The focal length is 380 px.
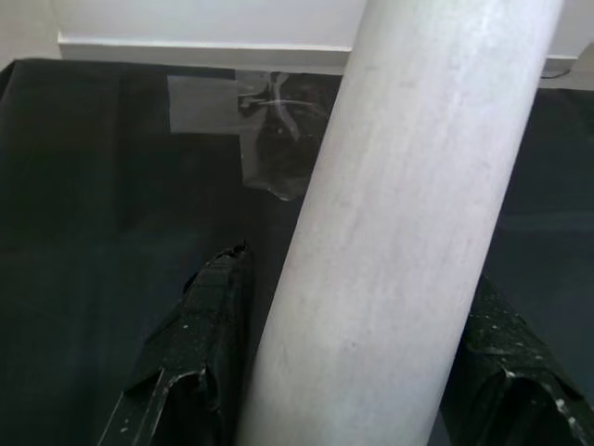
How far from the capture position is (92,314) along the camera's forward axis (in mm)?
177

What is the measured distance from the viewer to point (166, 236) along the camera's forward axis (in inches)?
8.01

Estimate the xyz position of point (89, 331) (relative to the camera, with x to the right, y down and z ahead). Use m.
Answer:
(-0.098, 0.053, 0.173)

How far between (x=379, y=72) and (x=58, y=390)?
0.181 metres

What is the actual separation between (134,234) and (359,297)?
17.3 cm

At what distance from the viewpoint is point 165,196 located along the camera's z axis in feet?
0.710

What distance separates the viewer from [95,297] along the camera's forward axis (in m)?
0.181

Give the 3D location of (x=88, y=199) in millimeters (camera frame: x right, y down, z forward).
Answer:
(-118, -10, 208)

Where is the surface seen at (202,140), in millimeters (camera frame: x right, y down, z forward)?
(-63, -49, 242)

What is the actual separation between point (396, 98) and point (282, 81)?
24.4 cm

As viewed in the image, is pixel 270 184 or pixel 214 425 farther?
pixel 270 184

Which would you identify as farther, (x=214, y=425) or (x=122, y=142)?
(x=122, y=142)

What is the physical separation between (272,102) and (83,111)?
0.124 m

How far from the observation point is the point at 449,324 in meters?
0.062

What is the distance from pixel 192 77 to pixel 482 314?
26.0 cm

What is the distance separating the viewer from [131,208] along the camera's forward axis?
20.9 cm

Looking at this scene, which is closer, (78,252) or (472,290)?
(472,290)

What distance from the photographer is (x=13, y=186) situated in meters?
0.204

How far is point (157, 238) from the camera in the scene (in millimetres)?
202

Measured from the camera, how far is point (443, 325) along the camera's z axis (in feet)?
0.200

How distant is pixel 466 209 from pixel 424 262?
0.011 m
